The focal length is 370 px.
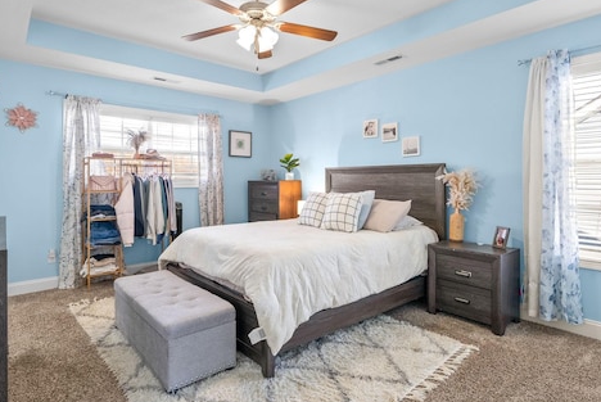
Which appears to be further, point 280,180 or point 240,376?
point 280,180

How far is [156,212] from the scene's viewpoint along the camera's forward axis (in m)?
4.54

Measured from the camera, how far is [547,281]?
2984 mm

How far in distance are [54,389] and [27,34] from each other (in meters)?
2.96

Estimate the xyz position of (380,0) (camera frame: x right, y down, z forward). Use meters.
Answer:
(0.68, -1.70, 2.99)

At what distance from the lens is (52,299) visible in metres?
3.77

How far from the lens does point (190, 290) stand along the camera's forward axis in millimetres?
2702

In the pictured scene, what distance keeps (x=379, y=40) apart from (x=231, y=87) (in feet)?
7.04

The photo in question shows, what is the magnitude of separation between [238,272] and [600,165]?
2.92 metres

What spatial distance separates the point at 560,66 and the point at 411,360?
8.45 feet

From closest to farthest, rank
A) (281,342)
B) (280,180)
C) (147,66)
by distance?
(281,342), (147,66), (280,180)

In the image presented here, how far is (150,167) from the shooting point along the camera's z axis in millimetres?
4875

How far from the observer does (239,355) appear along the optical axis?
263cm

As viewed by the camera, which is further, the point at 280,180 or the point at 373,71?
the point at 280,180

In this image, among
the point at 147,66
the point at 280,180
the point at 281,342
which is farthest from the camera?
the point at 280,180

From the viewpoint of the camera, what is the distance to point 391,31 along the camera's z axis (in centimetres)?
349

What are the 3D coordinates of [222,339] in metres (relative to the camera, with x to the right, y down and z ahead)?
(-0.49, 0.87, 2.36)

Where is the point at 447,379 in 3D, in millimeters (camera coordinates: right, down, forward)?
(908, 1097, 2328)

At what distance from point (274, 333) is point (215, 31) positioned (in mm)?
2235

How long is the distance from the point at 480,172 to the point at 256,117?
11.8 ft

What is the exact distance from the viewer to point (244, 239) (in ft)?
9.88

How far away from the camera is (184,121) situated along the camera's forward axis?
5.15 meters

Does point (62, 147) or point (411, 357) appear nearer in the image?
point (411, 357)
